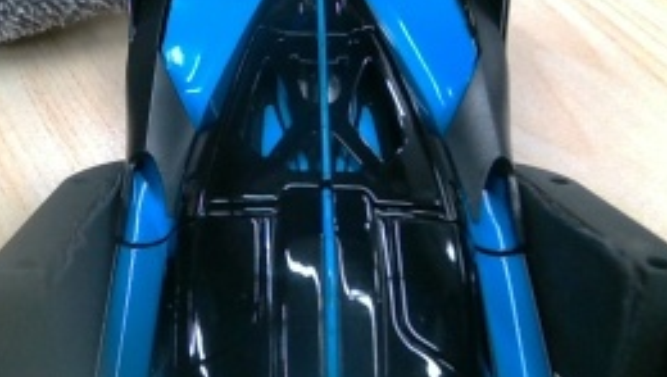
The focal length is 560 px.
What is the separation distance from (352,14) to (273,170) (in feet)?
0.095

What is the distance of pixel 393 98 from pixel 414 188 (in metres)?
0.014

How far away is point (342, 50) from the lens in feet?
0.272

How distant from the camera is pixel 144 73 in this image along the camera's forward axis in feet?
0.264

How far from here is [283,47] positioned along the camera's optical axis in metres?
0.082

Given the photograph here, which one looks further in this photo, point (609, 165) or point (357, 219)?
point (609, 165)

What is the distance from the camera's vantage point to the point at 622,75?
0.133 metres

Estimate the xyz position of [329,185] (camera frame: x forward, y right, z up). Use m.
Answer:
(0.073, -0.001, 0.000)

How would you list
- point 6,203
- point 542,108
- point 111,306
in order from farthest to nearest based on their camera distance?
point 542,108, point 6,203, point 111,306

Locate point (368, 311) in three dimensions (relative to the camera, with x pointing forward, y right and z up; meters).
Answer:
(0.068, 0.004, -0.015)

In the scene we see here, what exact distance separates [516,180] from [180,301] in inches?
1.98

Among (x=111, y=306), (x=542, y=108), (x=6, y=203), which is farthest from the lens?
(x=542, y=108)

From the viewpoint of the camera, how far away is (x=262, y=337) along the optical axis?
6.6cm

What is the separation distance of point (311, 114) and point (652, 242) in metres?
0.044

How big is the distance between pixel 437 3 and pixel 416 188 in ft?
0.105

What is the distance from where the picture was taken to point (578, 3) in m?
0.142

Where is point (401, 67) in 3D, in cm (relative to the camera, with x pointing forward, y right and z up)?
(8.4, 1.0, 1.8)

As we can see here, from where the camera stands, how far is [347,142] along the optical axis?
0.078 metres

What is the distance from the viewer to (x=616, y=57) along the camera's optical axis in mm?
135

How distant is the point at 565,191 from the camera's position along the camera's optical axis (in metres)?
0.084

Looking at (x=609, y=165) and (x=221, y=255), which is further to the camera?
(x=609, y=165)

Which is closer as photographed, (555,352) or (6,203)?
(555,352)
